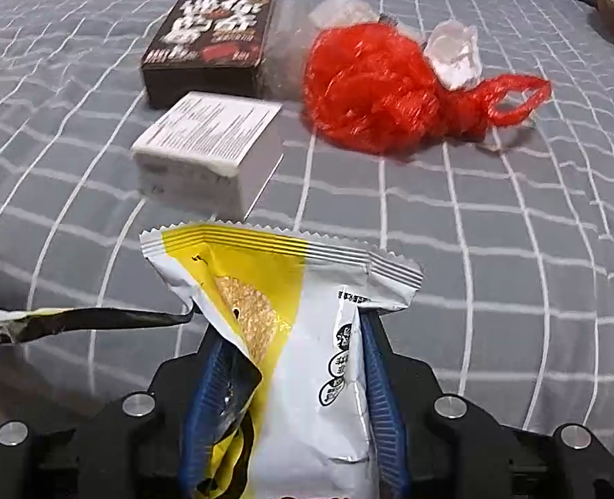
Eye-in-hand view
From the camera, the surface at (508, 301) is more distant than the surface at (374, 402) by 12.1 centimetres.
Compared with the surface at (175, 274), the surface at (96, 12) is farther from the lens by 31.3 centimetres.
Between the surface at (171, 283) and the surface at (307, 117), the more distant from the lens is the surface at (307, 117).
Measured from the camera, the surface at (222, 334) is 10.3 centimetres away.
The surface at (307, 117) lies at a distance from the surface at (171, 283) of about 22.8 centimetres.
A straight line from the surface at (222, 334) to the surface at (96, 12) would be 51.0 centimetres long.
